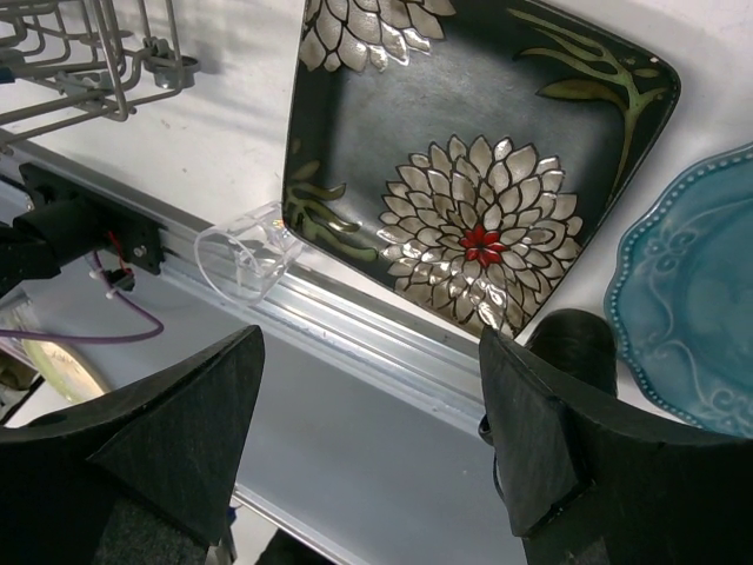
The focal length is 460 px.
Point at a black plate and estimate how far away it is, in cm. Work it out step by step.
Location: (468, 134)
Edges: (300, 56), (604, 215)
Apparent size = √((604 - 300)² + (215 - 56)²) = 343 px
True size ≈ 19.4 cm
Distance from the camera = focal length × true size / apparent size = 460 × 19.4 / 343 = 26.0 cm
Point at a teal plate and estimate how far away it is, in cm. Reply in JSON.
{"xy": [678, 305], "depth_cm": 25.7}
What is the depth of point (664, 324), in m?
0.265
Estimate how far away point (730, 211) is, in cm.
22.0
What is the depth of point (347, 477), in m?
0.564
